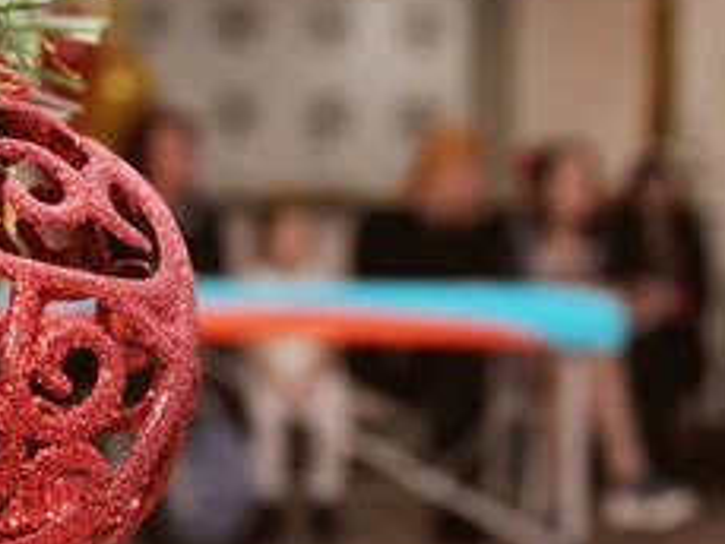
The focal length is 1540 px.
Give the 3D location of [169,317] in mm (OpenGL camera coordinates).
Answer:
(-54, -13, -430)

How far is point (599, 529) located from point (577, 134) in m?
6.72

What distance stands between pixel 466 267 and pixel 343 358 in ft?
2.07

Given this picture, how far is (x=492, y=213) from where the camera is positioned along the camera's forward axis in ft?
17.9

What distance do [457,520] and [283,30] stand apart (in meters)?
7.46

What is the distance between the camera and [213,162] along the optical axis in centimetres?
1202

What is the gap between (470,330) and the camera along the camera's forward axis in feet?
11.5

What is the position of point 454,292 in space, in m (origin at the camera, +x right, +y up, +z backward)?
(0.22, -0.05, -3.93)

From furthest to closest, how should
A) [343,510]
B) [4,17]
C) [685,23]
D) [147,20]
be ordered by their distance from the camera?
[147,20], [685,23], [343,510], [4,17]

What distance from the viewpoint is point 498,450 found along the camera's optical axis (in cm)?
521

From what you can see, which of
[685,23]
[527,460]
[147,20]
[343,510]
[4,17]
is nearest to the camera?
[4,17]

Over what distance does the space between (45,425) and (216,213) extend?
4.79m

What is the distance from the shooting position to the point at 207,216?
16.6 ft

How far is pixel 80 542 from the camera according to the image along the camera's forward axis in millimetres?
414

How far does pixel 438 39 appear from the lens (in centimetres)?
1249

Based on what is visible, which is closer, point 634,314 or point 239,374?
point 239,374

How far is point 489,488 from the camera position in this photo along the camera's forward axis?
5.27 metres

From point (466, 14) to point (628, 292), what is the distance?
6778mm

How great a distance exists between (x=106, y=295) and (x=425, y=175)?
5112mm

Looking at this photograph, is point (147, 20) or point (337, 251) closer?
point (337, 251)

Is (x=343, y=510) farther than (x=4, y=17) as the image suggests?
Yes

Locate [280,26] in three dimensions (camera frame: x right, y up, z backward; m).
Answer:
(-0.64, 1.92, -12.09)

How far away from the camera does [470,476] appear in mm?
5328
